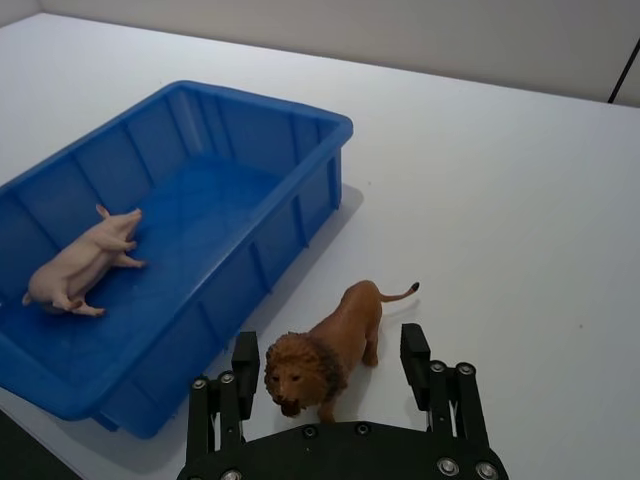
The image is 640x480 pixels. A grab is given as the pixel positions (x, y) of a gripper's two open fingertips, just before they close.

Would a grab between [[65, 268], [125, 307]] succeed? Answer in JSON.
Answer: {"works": true}

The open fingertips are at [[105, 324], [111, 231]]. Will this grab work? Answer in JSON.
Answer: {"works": false, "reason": "blocked"}

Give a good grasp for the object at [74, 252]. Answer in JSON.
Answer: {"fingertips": [[42, 332], [150, 244]]}

